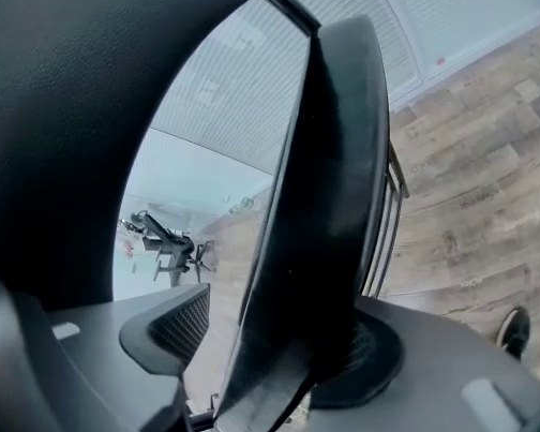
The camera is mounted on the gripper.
In camera coordinates, the surface at (178, 190) has a depth of 4.5 ft.
Between the surface at (149, 150) and the surface at (231, 99), the nearer to the camera turns out to be the surface at (231, 99).
For the surface at (283, 121) versus the surface at (216, 234), the deeper object is the surface at (216, 234).
From the lens, the surface at (227, 191) is about 4.8 ft away.
Seen from the camera, the surface at (150, 288) lies at a depth of 9.1 ft.
In the real scene, the surface at (227, 191) and the surface at (283, 121) are separated by 2.9 ft, point to point.
A string stretched from the surface at (149, 150) to the surface at (231, 99) would measure 2.2 ft.
